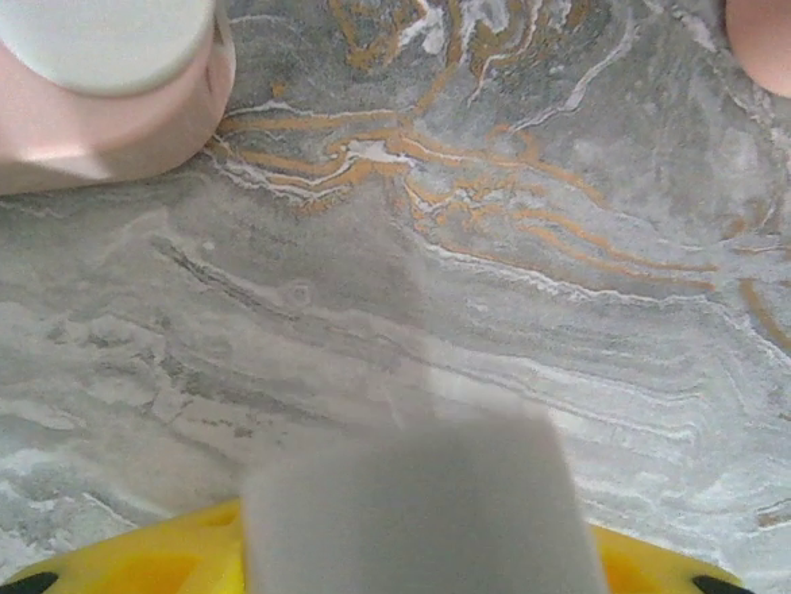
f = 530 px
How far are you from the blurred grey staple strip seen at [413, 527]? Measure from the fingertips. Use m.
0.029
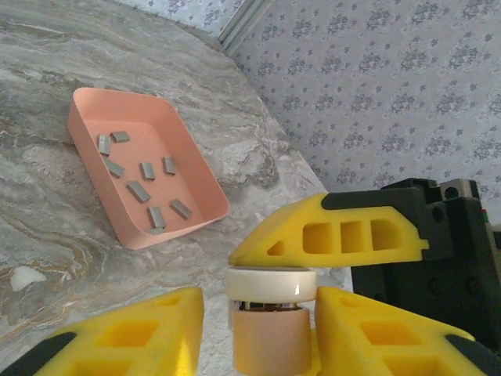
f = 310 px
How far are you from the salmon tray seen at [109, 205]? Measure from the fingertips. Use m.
0.243
